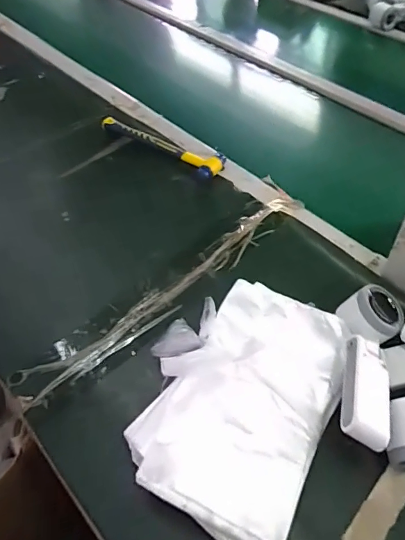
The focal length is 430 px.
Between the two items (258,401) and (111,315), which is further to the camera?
(111,315)

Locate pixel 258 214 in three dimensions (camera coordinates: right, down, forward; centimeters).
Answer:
(8.3, -8.3, 63.0)

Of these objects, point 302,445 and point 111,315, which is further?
point 111,315

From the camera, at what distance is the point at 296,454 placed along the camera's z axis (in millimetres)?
398

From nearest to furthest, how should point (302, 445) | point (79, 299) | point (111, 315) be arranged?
point (302, 445) → point (111, 315) → point (79, 299)

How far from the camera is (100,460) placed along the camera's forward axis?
45.8cm

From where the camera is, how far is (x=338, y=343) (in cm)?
45.7

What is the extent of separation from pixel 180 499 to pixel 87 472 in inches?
4.32

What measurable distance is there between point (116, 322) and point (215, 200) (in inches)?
9.51

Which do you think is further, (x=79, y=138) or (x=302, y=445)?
(x=79, y=138)

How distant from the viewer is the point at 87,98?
2.817 feet

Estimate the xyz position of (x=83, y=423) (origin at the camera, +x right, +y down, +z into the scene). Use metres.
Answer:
(-0.120, 0.153, 0.480)

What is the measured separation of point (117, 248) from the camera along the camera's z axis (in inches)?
27.01

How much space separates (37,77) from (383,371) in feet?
2.825

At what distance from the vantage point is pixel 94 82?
2.923ft

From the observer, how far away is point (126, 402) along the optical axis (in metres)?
0.487

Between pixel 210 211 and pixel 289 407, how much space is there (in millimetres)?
331

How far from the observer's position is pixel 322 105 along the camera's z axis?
2.082m

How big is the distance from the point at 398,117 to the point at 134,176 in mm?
528

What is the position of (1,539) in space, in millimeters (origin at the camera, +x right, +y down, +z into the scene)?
(-286, 381, 709)

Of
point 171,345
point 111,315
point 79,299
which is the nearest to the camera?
point 171,345

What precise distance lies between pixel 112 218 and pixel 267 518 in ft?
1.500

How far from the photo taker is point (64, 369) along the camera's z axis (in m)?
0.512
